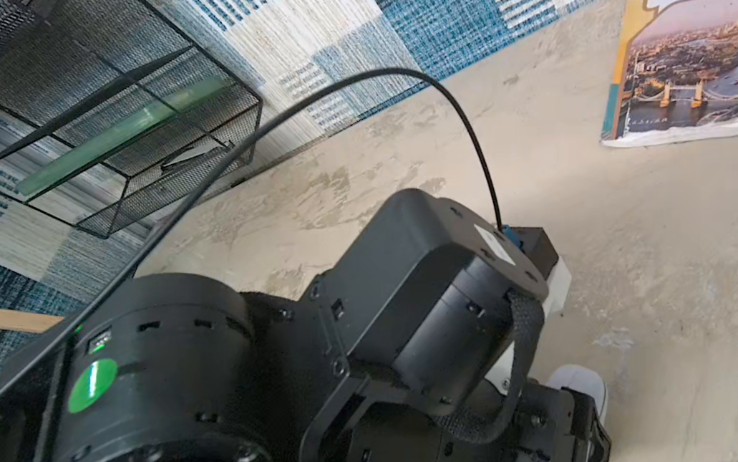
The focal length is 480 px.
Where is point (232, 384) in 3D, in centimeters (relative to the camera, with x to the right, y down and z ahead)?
(-4.0, 4.5, 16.8)

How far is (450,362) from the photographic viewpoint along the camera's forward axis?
0.180m

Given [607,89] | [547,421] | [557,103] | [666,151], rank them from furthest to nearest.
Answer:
1. [557,103]
2. [607,89]
3. [666,151]
4. [547,421]

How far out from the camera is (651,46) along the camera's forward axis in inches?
17.71

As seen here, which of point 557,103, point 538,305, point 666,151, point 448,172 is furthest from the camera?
point 448,172

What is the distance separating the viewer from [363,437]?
7.44 inches

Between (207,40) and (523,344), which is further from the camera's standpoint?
(207,40)

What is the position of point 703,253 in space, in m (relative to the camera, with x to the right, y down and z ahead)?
(0.263, 0.017, 0.332)

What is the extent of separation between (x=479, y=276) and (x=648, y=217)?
29.0cm

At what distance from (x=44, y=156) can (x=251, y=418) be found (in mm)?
928

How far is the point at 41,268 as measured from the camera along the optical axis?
0.938 meters

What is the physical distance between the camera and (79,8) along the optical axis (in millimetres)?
740

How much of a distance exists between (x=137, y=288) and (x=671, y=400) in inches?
12.75

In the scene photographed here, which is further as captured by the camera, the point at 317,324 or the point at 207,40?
the point at 207,40

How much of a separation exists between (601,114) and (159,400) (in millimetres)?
464

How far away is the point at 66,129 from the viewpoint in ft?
2.924

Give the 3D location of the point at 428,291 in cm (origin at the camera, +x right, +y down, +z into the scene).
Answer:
(2.2, 2.0, 17.2)

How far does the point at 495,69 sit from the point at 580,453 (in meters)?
0.501

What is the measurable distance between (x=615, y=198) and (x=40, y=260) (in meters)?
0.915

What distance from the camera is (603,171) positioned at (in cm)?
43.3

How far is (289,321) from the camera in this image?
202 mm

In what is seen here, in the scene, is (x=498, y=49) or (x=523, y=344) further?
(x=498, y=49)

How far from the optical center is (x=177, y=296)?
187 mm
